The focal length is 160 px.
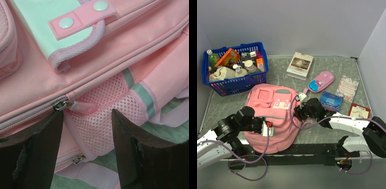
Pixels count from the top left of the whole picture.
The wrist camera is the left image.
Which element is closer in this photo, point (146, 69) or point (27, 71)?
point (27, 71)

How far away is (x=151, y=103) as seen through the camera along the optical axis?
15.7 centimetres

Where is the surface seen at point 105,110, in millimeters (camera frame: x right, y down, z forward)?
(10, 16, 149)

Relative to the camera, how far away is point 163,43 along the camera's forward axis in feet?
0.504

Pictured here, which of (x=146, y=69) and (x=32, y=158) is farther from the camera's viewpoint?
(x=146, y=69)

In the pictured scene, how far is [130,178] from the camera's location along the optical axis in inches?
2.97

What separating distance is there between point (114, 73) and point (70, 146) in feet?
0.283

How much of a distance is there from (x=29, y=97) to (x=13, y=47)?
4.2 cm

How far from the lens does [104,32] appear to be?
13.1cm

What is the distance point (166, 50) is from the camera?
16.7 cm

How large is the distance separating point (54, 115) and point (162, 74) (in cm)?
11.5

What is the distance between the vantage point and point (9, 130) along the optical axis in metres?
0.119

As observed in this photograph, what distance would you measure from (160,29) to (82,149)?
141mm

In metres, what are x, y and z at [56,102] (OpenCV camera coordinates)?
(-0.031, 0.006, 0.124)

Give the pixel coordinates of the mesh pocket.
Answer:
(99, 98)

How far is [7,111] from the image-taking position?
0.114 meters

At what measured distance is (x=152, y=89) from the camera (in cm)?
15.6
